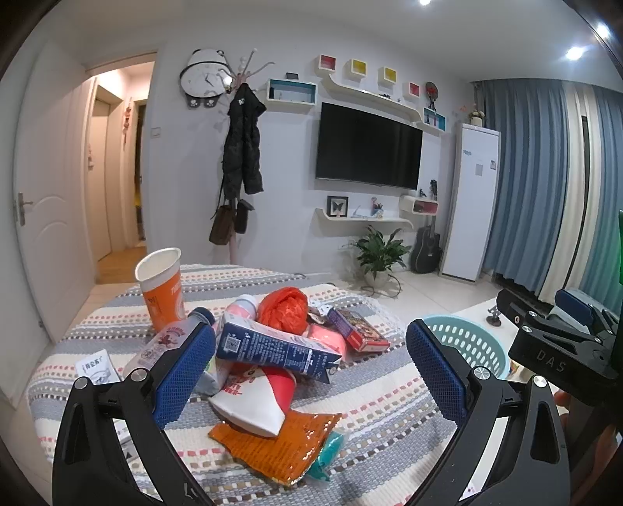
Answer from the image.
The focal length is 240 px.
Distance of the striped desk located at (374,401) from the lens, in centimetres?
24.2 centimetres
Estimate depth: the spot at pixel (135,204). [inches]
106.0 inches
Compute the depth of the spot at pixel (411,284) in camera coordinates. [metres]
2.237 metres
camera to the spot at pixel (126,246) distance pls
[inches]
102.5 inches
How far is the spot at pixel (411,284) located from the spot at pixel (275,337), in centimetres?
227.0 centimetres
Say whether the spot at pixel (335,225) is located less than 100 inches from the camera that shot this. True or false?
True
